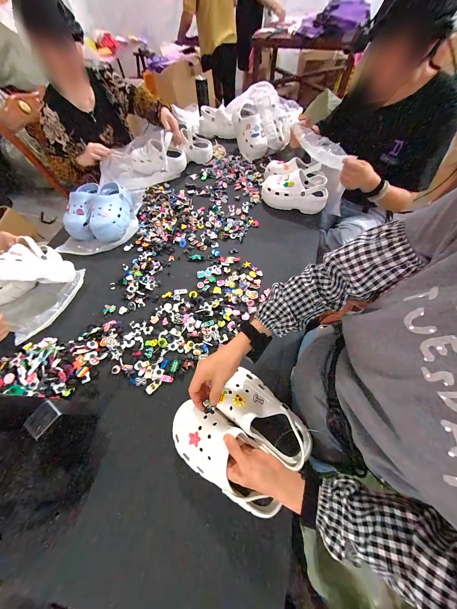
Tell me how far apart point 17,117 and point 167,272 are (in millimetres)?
1251

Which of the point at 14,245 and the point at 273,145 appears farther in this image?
the point at 273,145

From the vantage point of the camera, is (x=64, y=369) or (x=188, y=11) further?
(x=188, y=11)

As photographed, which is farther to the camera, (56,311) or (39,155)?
(39,155)

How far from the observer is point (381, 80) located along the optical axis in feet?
2.290

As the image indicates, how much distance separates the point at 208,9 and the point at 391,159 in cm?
182.3

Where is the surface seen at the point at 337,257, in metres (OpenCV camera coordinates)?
(0.157, -0.068, 0.291)

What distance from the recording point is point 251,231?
2.489 feet

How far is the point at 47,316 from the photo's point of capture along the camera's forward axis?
0.580 m

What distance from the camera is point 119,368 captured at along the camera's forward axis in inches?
21.02

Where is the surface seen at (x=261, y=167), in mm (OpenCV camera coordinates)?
(155, -645, 946)

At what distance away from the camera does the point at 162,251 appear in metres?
0.717

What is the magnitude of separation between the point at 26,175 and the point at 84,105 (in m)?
1.448

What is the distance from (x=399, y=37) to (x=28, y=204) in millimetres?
2754

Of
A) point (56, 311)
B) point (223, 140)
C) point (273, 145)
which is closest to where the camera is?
point (56, 311)

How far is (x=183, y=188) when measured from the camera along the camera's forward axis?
88.3 cm

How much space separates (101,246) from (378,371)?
33.07 inches

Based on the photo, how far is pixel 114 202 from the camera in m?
0.731

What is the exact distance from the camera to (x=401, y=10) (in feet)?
1.710

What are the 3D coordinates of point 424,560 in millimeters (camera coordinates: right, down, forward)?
(214, 280, 220)

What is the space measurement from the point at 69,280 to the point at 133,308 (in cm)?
22.9

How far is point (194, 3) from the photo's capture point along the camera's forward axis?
1.455 metres

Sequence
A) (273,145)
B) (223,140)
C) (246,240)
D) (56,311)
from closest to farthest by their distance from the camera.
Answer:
(56,311)
(246,240)
(273,145)
(223,140)
